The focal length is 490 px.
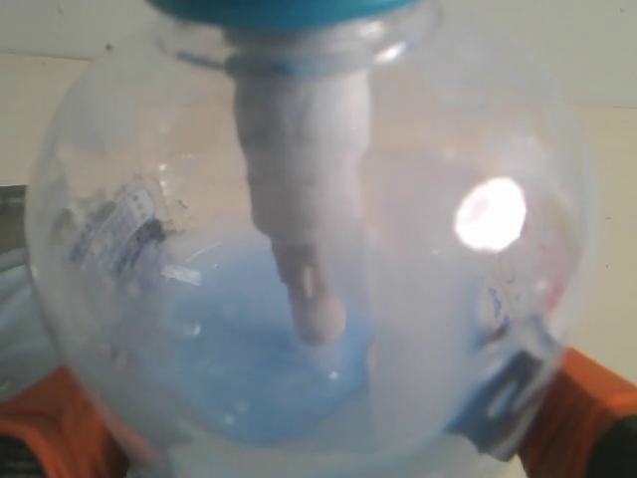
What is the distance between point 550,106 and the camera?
39.8cm

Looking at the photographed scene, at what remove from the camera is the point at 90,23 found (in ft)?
1.416

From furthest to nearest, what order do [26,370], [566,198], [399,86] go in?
[399,86] → [566,198] → [26,370]

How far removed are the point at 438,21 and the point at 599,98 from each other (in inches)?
5.97

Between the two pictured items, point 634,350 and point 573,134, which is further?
point 573,134

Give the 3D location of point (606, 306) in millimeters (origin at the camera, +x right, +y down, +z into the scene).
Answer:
(164, 48, 280)

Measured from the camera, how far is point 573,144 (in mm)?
378

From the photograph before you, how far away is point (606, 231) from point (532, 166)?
6.5 cm

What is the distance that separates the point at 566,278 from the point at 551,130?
140 mm

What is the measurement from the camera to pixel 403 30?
383 millimetres

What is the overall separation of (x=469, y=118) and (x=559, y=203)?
90mm

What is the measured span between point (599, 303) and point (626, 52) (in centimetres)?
21.8

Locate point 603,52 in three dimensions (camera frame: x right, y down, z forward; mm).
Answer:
(223, -131, 385)

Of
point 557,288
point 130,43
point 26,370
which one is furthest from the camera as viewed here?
point 130,43

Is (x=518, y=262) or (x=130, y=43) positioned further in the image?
(x=130, y=43)

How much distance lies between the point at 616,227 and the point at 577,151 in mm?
75

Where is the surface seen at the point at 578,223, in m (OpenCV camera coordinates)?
(0.171, 0.002, 0.323)

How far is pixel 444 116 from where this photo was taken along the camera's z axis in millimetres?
367

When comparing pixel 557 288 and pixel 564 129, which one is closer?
pixel 557 288

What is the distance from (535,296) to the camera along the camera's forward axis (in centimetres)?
28.0

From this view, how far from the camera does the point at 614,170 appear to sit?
14.38 inches

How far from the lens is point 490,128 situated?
14.47 inches

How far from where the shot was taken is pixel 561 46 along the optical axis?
386 millimetres
